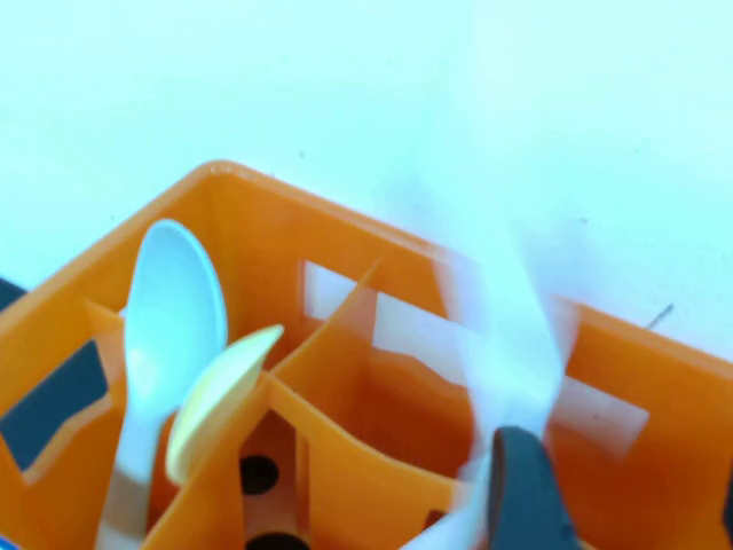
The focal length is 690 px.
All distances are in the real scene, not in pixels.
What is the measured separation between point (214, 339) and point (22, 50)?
0.529ft

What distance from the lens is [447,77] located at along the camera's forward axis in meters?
0.203

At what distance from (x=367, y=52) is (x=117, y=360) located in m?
0.121

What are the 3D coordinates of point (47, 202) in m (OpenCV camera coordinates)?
(-0.150, -0.041, 0.331)

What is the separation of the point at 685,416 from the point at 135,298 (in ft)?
0.576

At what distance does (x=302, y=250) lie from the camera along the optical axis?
26.0 cm

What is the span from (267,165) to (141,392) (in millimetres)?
98

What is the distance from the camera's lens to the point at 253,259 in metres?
0.274

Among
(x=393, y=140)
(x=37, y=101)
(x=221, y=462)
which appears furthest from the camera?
(x=37, y=101)

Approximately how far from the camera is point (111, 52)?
252 mm

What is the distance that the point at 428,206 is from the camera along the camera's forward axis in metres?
0.233

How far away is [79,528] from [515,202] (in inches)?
7.51

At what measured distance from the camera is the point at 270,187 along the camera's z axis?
25.0 centimetres

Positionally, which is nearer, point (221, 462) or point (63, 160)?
point (221, 462)

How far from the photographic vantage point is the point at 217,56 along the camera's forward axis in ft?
0.762

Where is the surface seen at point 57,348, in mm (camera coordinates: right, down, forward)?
(-92, 18, 209)

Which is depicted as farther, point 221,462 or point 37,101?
point 37,101

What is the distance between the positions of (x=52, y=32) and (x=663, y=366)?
0.245m

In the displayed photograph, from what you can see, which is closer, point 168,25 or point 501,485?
point 501,485

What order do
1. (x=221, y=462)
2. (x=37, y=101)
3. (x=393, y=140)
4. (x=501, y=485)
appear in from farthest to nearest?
(x=37, y=101) → (x=393, y=140) → (x=221, y=462) → (x=501, y=485)

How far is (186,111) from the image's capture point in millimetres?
253

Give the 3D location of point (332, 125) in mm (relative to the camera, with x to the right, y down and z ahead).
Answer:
(-11, -54, 227)

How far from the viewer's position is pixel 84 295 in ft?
0.695
